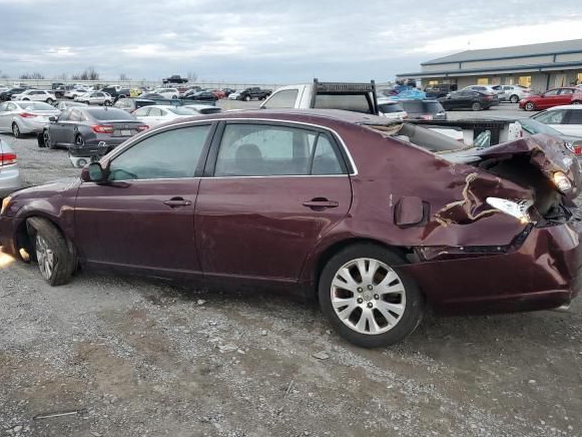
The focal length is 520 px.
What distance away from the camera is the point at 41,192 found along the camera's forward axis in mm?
5023

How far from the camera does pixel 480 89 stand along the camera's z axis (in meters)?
40.4

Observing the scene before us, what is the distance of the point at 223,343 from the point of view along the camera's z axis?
3.78m

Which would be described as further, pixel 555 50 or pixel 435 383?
pixel 555 50

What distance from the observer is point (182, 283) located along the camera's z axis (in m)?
4.32

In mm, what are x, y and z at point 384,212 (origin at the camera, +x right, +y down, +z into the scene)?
(609, -36, 3433)

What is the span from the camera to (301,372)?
11.1ft

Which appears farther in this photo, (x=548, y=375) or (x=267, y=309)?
(x=267, y=309)

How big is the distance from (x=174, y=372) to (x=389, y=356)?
56.4 inches

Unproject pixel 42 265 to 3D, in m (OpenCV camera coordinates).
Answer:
(-2.38, 0.45, 5.03)

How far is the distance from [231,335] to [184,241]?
2.74 feet

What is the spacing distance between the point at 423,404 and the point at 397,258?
35.5 inches

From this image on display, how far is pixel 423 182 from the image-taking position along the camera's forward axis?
340cm

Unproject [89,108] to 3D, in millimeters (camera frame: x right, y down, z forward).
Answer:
(-5561, -3029, 14504)

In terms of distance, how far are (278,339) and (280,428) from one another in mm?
1048

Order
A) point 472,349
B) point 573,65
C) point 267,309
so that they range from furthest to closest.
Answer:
point 573,65 > point 267,309 > point 472,349

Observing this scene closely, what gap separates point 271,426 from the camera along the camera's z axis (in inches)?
112

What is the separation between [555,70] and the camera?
169 ft

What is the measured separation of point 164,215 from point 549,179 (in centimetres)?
280

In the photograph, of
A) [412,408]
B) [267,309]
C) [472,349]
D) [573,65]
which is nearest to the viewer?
[412,408]

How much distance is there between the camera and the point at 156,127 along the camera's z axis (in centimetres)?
449

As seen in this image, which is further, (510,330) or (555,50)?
(555,50)

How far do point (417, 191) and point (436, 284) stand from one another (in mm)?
603
